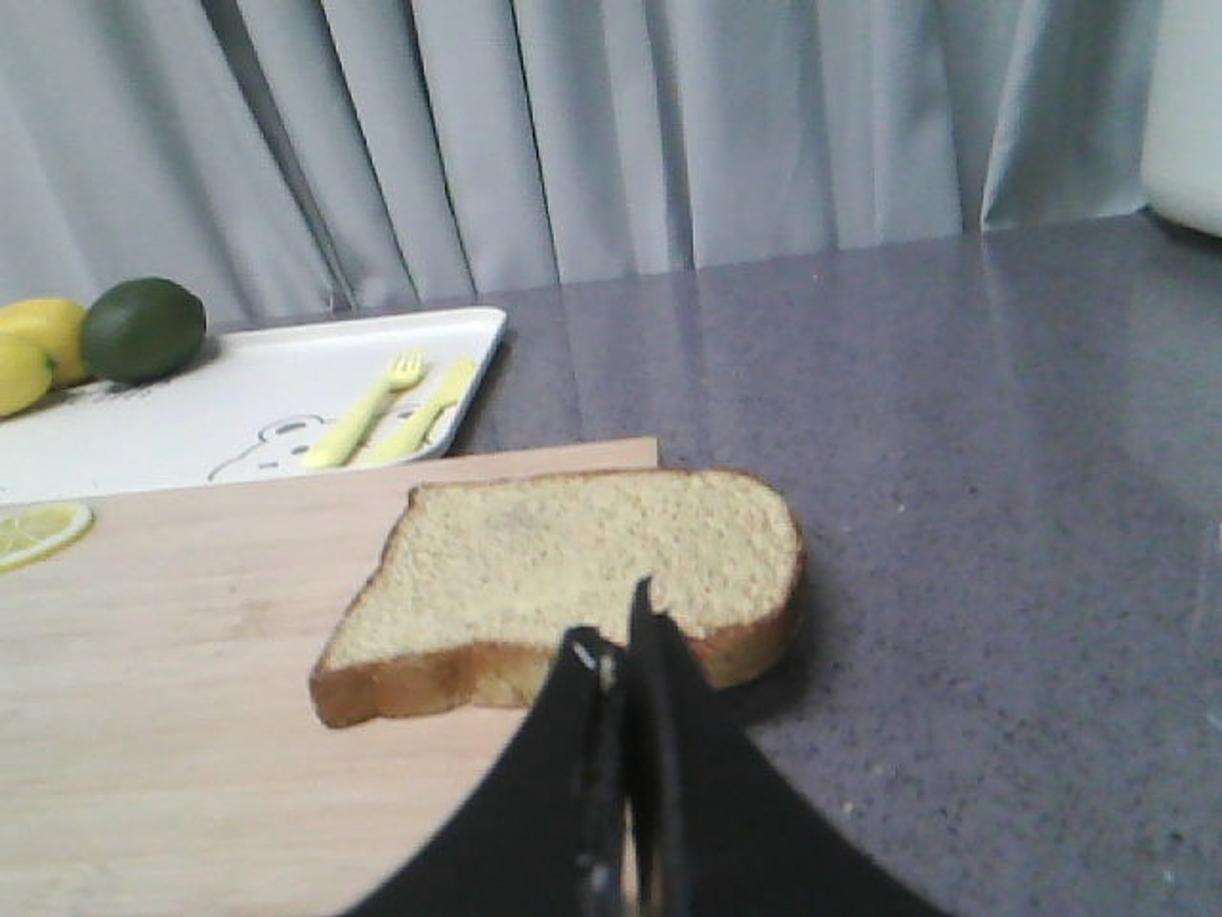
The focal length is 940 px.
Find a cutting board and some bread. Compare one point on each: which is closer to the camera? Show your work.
Cutting board: at (176, 782), depth ≈ 25.6 cm
Bread: at (493, 564), depth ≈ 30.5 cm
Comparison: 25.6 < 30.5
Closer: cutting board
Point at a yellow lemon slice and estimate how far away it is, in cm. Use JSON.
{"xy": [35, 533], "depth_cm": 40.8}
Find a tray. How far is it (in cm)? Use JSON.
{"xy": [235, 419], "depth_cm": 56.3}
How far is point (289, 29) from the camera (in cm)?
69.9
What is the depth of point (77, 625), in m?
0.341
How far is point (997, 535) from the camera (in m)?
0.342
